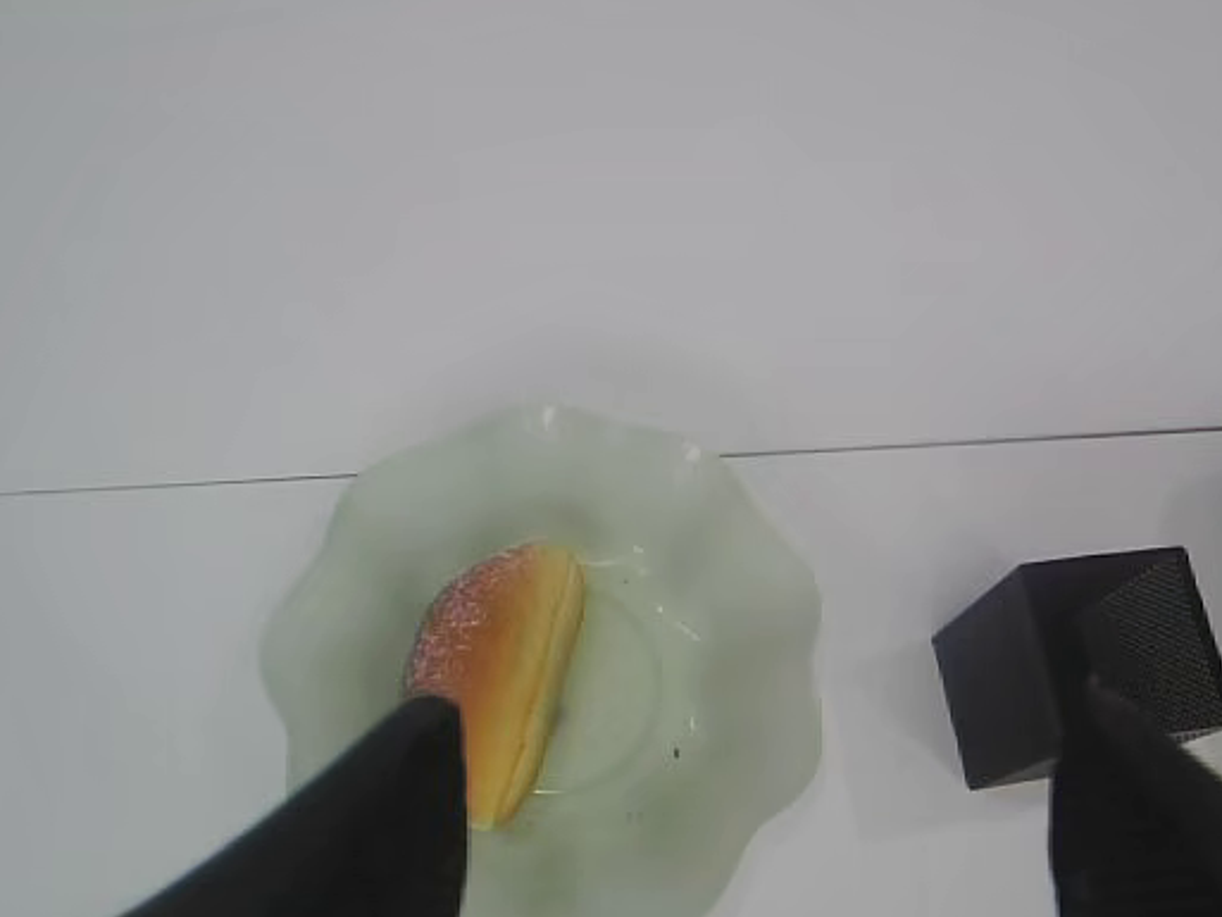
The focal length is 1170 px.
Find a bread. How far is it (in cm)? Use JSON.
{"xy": [503, 668], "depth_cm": 45.5}
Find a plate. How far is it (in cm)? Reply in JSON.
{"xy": [713, 649], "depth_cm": 52.1}
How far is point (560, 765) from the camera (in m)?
0.499
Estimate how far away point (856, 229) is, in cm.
64.1
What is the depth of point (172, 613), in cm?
50.1
